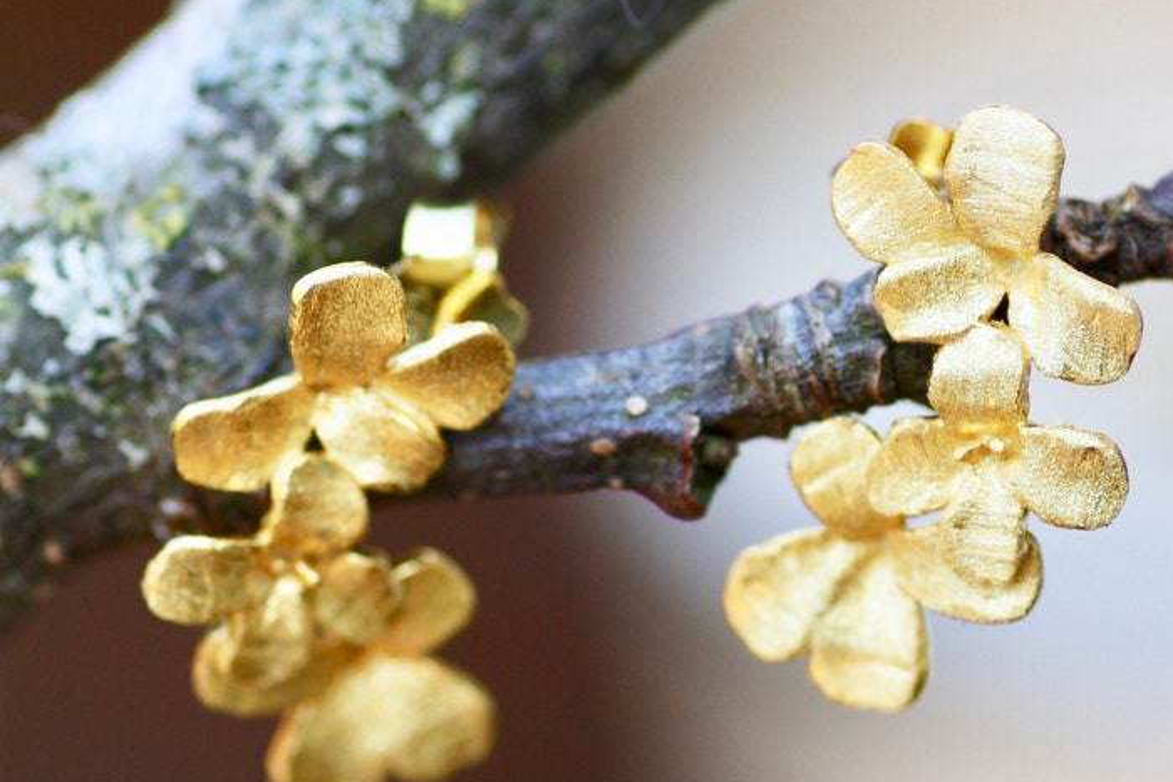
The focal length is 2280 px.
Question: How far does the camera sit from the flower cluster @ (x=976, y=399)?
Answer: 3.7 in

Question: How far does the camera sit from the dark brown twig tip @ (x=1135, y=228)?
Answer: 3.8 in

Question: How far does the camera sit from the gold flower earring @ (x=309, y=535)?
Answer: 4.0 in

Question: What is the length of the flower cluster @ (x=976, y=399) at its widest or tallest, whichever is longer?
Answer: 1.0 in

